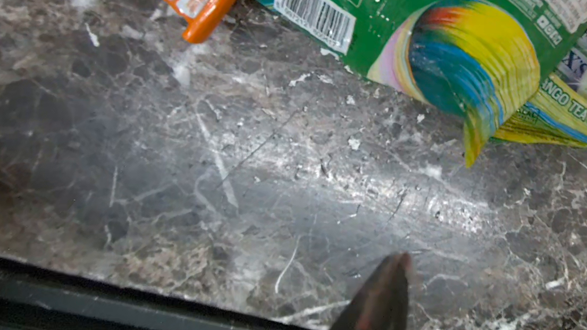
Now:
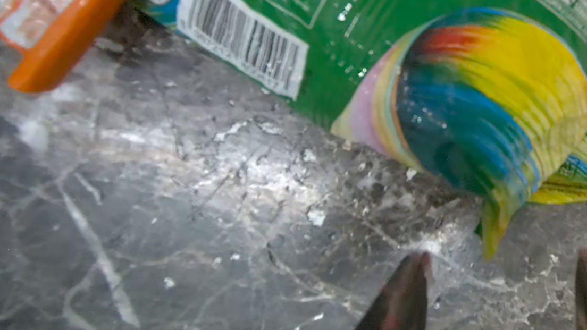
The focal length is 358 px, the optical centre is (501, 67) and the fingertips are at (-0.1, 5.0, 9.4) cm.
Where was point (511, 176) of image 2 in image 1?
[481, 105]
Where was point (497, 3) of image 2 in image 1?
out of view
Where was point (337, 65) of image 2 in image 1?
[373, 31]
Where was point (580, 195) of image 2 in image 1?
[542, 138]
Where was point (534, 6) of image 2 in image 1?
out of view
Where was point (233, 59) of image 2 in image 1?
[308, 27]
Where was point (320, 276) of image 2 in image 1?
[355, 185]
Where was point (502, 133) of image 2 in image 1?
[474, 74]
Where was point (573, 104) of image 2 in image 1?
[523, 60]
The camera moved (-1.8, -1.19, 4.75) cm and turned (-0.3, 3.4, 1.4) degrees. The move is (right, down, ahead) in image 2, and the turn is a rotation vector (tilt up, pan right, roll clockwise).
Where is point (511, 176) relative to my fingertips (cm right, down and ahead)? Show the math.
Same point in image 1: (481, 105)
Lens distortion: small
Without the rotation = (481, 105) rotated by (0.3, -3.4, -1.4) degrees = (461, 104)
Disparity in y = 104 - 176 = -72 px
Pixels from centre = 104 - 67 = 37 px
Depth = (focal length * move down - pixels from centre * move ahead) / disparity = (358 * (-1.19) - 37 * 4.75) / (-72) = (-426.02 - 175.75) / (-72) = -601.77 / (-72) = 8.4 cm
Right of the camera = (x - centre x) * depth / focal length = (511 - 501) * 8.4 / 358 = 0.2 cm
Down from the camera = (y - centre y) * depth / focal length = (176 - 67) * 8.4 / 358 = 2.6 cm
From the fingertips = (right, down, depth) - fingertips = (0.2, 2.6, 8.4) - (-0.1, 5.0, 9.4) = (0.3, -2.4, -1.0) cm
If I closed now, would that point be between the fingertips? no
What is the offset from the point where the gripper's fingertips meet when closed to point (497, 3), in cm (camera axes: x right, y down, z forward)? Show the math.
Same point in image 1: out of view, so can't triangulate
Estimated depth ≈ 8.2 cm
Right of the camera = (x - centre x) * depth / focal length = (497 - 501) * 8.2 / 358 = -0.1 cm
Down from the camera = (y - centre y) * depth / focal length = (3 - 67) * 8.2 / 358 = -1.5 cm
From the fingertips = (right, down, depth) - fingertips = (-0.1, -1.5, 8.2) - (-0.1, 5.0, 9.4) = (0.0, -6.5, -1.2) cm
If I closed now, would that point be between the fingertips? no
